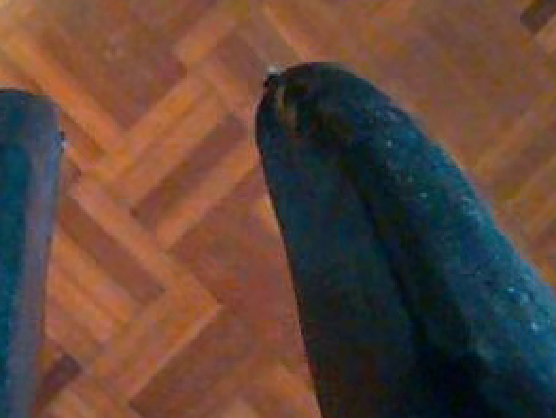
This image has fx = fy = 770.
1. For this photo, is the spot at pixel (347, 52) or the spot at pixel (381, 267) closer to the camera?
spot at pixel (381, 267)
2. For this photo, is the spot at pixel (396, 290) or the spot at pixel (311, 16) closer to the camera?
spot at pixel (396, 290)
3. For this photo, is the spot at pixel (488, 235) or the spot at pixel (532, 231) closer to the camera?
spot at pixel (488, 235)
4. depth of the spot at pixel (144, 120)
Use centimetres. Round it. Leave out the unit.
65
